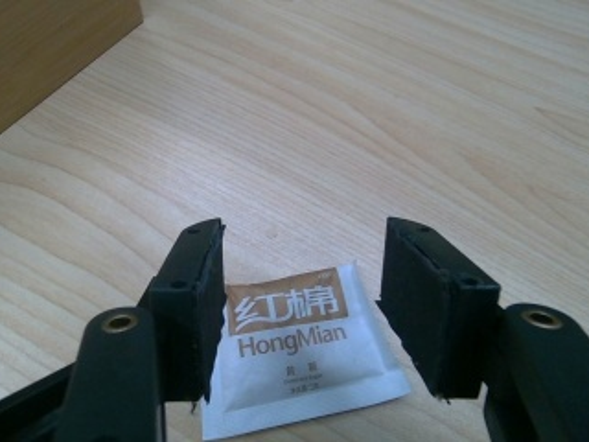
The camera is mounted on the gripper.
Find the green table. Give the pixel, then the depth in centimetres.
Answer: No green table in view, so I can't say.
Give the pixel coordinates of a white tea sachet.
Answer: column 295, row 356
